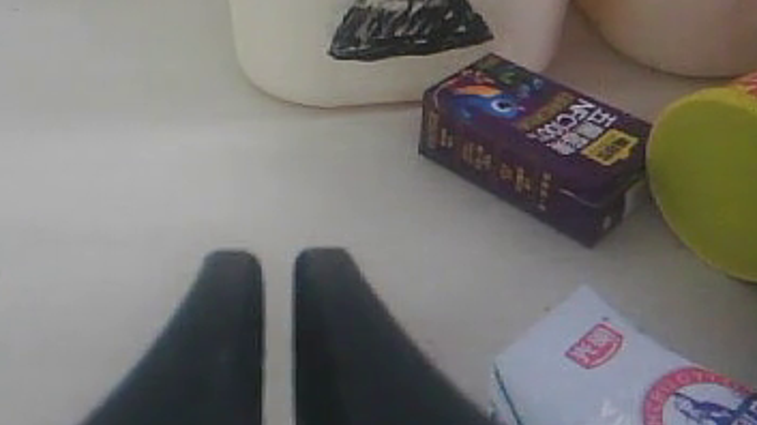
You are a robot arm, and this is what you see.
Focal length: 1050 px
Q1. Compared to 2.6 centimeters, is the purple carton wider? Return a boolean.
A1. True

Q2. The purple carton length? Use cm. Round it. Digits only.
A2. 9

